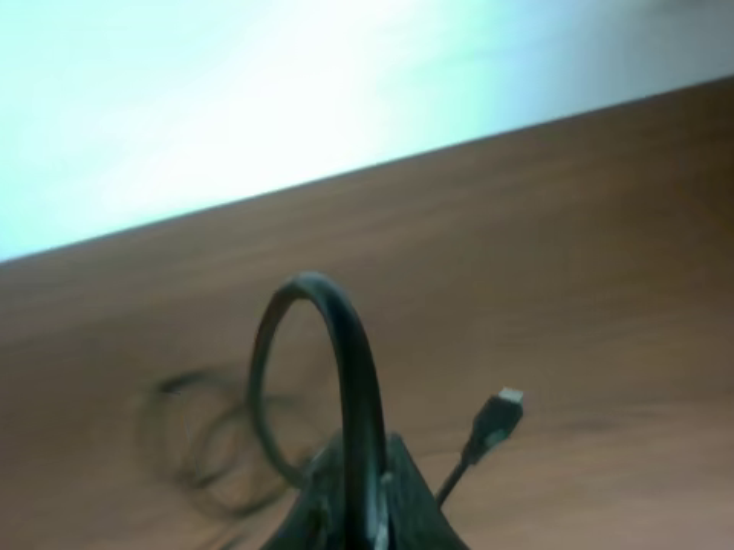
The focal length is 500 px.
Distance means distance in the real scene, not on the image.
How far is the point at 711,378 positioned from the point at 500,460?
0.219m

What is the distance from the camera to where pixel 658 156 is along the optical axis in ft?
2.060

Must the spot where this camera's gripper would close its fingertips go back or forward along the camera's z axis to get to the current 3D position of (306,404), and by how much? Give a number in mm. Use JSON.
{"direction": "forward", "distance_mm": 449}

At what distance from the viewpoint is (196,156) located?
2.199 feet

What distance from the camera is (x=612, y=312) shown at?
529mm

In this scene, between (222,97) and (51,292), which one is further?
(51,292)

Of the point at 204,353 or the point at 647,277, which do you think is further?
the point at 204,353

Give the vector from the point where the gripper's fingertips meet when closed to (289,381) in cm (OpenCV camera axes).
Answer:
(-8.8, 8.6, 46.9)

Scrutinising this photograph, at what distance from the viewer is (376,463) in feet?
0.249

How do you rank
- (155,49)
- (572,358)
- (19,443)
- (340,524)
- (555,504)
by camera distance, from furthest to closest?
1. (19,443)
2. (155,49)
3. (572,358)
4. (555,504)
5. (340,524)

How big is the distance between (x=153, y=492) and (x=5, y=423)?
24.1cm

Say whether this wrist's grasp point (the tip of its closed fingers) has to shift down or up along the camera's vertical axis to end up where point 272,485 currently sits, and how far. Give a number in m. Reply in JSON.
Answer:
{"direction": "down", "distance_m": 0.179}

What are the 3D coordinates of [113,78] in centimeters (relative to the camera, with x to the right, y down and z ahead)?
(-28.9, -22.5, 56.6)

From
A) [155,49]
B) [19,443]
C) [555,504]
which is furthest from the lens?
[19,443]

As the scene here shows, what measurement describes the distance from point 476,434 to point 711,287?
0.984 feet

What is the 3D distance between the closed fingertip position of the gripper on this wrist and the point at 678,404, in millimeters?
483

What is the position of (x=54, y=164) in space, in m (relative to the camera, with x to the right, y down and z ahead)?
(-0.410, -0.145, 0.650)

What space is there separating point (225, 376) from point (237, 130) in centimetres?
31.3

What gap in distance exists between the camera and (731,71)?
666 mm

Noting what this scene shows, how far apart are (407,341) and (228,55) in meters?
0.382

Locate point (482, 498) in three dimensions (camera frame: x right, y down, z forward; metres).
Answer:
(0.107, 0.208, 0.457)

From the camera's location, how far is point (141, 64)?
558mm

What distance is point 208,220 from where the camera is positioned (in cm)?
73.1

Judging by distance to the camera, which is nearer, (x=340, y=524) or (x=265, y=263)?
(x=340, y=524)

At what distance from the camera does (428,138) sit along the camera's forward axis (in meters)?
0.696

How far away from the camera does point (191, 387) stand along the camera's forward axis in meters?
0.586

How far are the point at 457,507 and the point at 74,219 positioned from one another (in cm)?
65.6
